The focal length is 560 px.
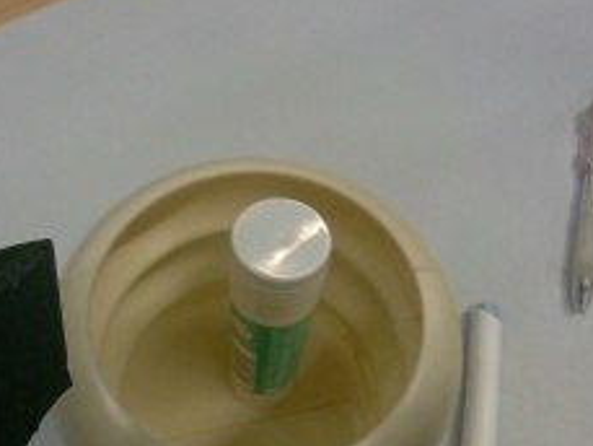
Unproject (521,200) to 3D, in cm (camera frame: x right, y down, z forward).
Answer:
(11.4, -1.1, 28.7)

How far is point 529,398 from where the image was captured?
227mm

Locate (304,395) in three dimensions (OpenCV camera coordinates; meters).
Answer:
(0.003, 0.067, 0.216)

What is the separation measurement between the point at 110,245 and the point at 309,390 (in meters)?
0.112

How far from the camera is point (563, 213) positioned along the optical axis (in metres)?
0.284

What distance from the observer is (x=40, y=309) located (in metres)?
0.079

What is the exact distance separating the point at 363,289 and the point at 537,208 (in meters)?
0.146

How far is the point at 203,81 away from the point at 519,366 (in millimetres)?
215

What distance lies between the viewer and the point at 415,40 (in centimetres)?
35.3

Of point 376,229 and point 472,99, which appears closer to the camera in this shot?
point 376,229

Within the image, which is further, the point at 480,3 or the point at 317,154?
the point at 480,3

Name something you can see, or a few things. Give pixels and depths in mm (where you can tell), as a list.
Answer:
- green-and-white glue stick [273,302]: 144 mm
- white marker [477,429]: 211 mm
- cream ribbed cup [255,359]: 176 mm
- clear pen [589,221]

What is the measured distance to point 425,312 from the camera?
133 mm

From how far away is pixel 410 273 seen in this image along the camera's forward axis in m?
0.142

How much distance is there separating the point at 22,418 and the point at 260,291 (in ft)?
0.239

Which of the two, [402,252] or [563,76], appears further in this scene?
[563,76]

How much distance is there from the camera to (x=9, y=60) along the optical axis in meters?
0.309

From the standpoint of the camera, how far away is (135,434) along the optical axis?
0.368 ft
